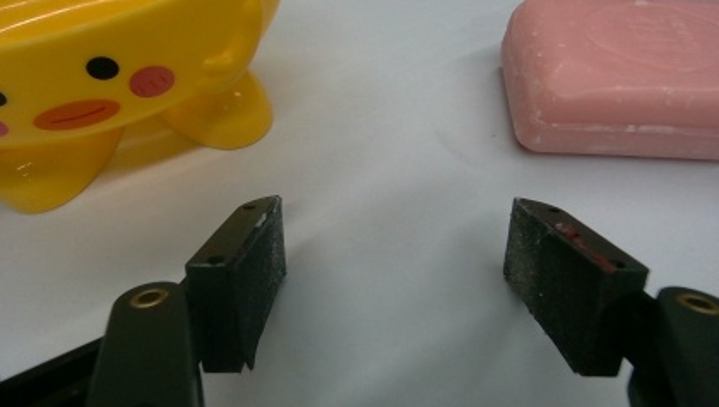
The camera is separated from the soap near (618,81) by 104 mm.
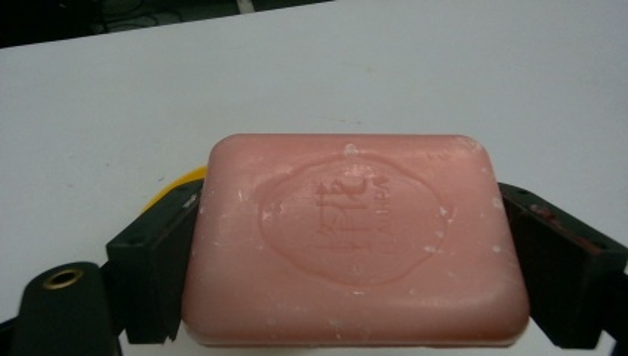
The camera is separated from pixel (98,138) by 248 mm.
